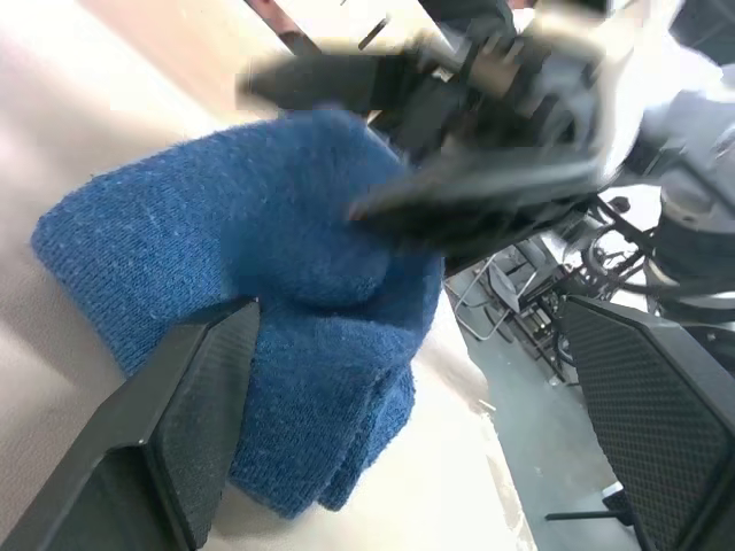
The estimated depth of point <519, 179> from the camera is 115 mm.
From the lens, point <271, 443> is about 88 mm away.
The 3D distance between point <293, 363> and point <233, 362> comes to 14 mm.
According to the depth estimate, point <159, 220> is 91 mm from the camera.
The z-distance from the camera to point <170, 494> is 61 mm.
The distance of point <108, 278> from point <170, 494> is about 43 mm.
